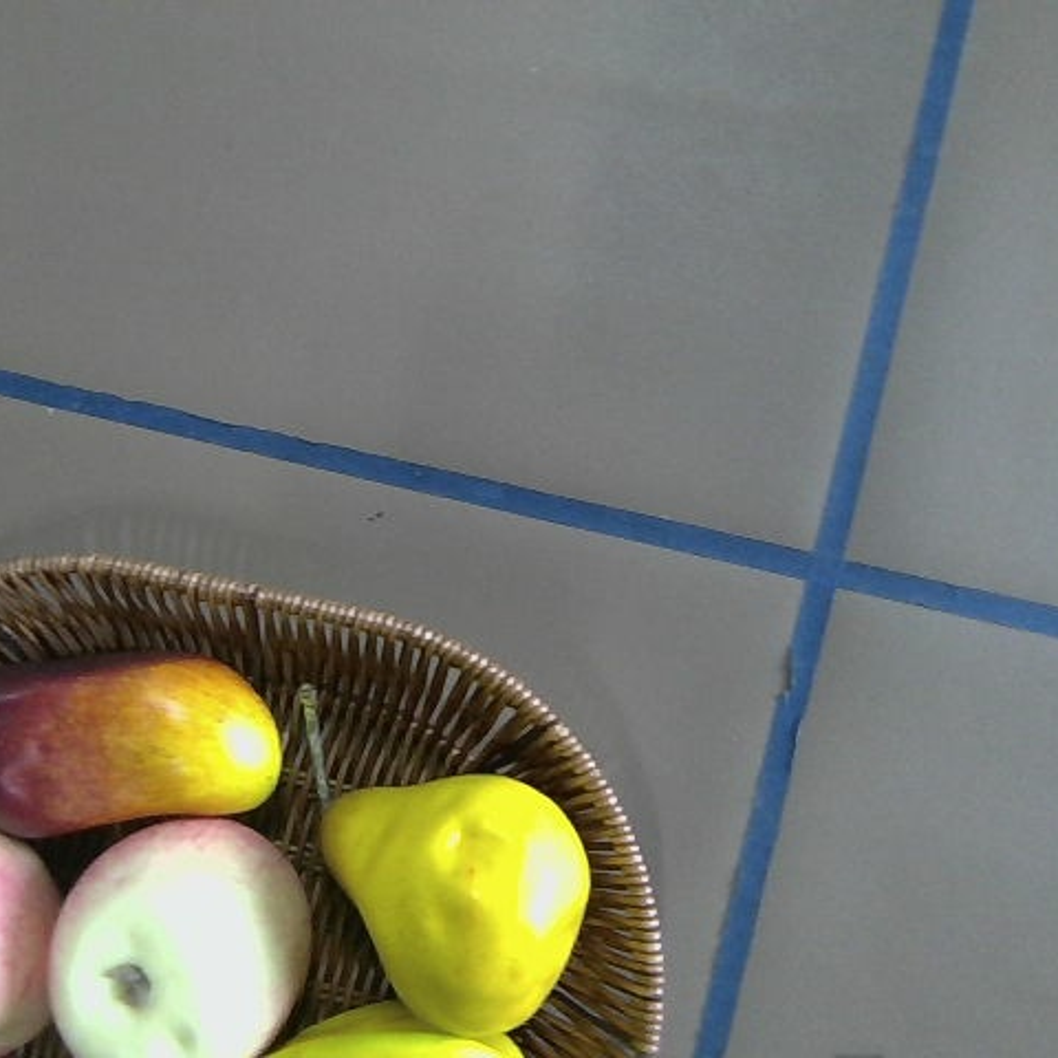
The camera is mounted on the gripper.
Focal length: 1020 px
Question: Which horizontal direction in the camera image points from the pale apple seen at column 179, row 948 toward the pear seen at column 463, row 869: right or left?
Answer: right

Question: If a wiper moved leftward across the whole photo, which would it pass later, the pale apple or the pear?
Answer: the pale apple

